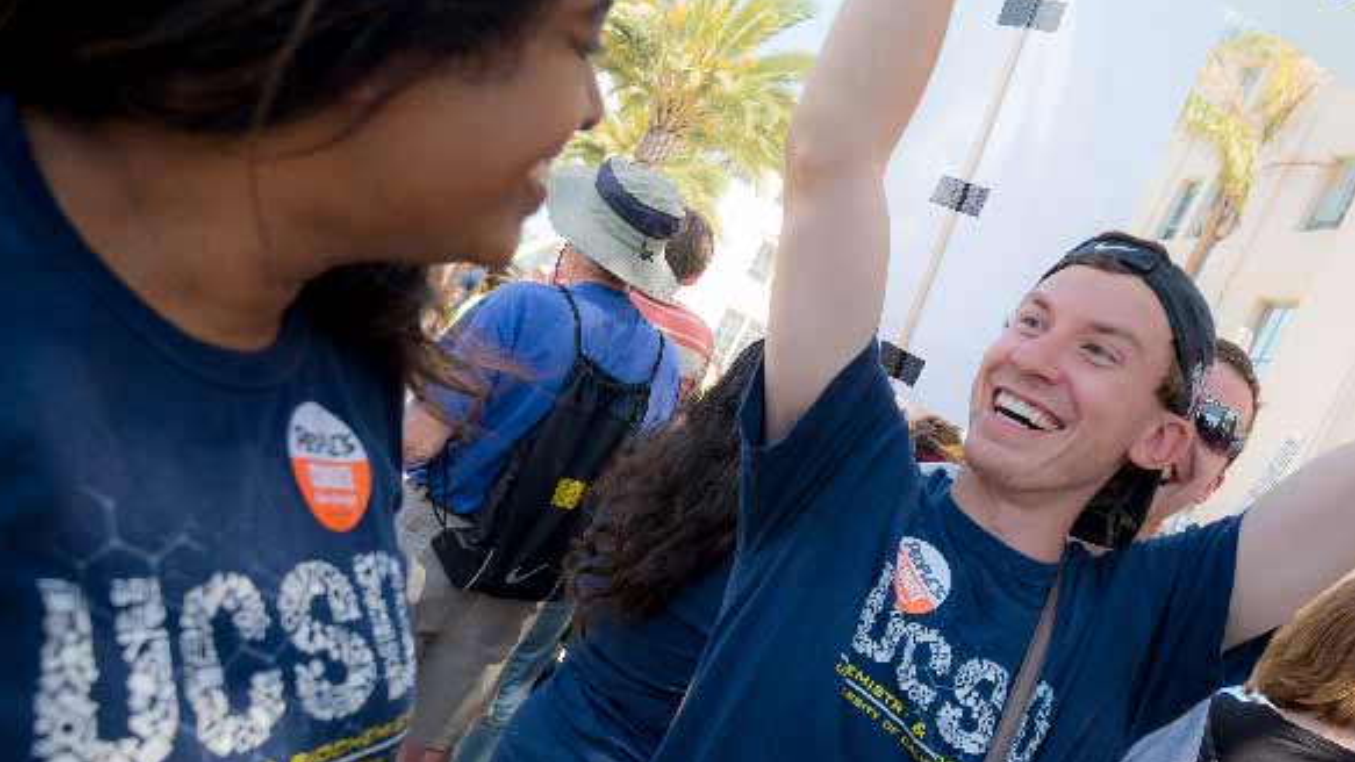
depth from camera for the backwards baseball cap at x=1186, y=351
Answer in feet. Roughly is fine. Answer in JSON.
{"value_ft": 4}
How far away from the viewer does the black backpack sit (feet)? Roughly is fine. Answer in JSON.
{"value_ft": 7}
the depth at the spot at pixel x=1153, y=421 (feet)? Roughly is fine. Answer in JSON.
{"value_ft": 4}
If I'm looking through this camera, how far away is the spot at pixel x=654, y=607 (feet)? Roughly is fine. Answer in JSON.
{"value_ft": 5}
